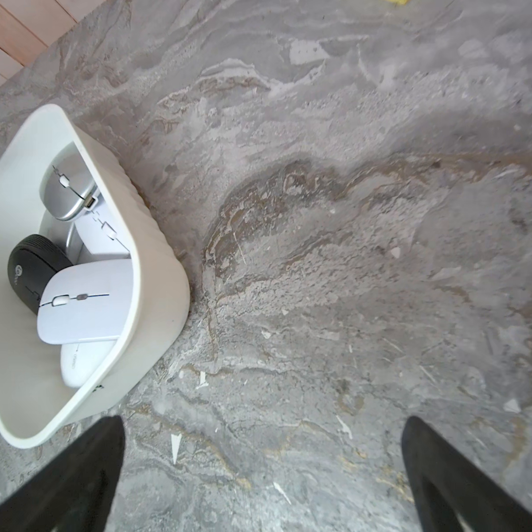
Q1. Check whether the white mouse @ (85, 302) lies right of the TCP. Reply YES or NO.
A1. NO

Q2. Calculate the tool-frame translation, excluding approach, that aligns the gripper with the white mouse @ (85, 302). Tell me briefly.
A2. Go 13.0 cm left and 3.3 cm down.

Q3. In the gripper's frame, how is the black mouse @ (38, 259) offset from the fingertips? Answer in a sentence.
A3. Move the gripper 20.3 cm left, 2.9 cm down and 17.5 cm forward.

